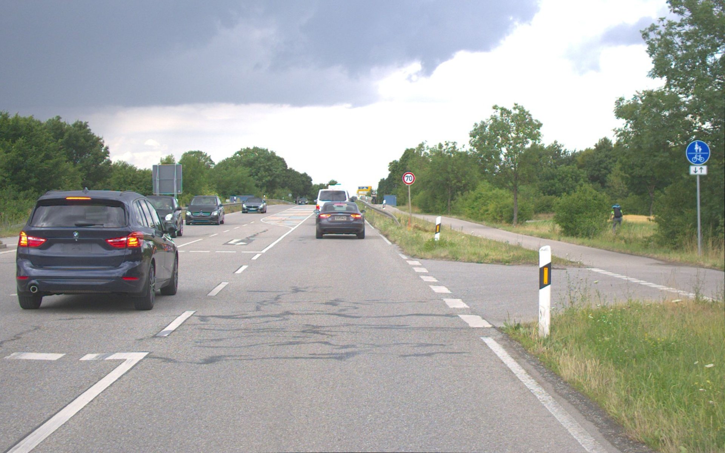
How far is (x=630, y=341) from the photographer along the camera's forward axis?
12.3 m

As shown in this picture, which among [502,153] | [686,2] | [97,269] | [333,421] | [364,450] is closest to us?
[364,450]

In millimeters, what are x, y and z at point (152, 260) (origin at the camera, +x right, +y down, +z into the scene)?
(-2736, 505, 17040)

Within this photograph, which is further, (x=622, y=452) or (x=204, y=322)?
(x=204, y=322)

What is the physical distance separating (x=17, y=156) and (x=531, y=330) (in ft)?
173

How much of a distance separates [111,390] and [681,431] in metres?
4.58

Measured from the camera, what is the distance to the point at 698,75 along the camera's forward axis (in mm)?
33837

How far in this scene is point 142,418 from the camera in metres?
9.17

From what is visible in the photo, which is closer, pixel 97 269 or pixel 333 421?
pixel 333 421

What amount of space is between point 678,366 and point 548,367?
1713mm

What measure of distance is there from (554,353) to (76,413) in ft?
17.0

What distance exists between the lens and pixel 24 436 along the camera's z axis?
27.3 ft

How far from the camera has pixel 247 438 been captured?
8.37 meters

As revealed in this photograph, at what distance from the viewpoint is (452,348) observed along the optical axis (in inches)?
529

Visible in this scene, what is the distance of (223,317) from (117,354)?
3.78 meters

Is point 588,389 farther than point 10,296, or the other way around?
point 10,296

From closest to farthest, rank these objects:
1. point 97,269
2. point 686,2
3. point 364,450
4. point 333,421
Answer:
1. point 364,450
2. point 333,421
3. point 97,269
4. point 686,2

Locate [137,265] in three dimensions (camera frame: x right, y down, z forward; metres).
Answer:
(-2.91, 0.56, 16.90)

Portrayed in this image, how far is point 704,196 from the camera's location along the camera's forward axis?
37672 mm

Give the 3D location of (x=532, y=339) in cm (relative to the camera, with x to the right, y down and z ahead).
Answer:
(186, 126, 1397)

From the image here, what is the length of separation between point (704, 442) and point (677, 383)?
6.80ft

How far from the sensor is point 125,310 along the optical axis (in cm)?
1765

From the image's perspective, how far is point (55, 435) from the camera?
8.41 meters
